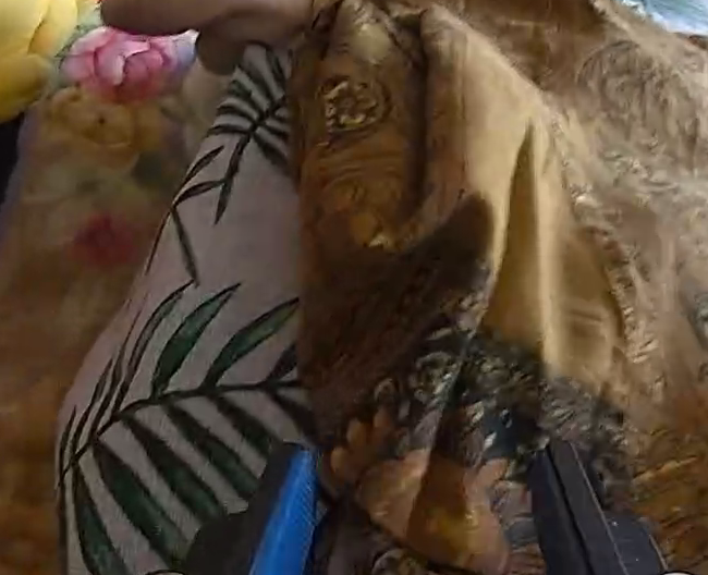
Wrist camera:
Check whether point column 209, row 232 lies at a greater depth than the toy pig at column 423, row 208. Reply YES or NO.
I can't spot any toy pig.
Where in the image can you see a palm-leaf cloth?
column 180, row 374
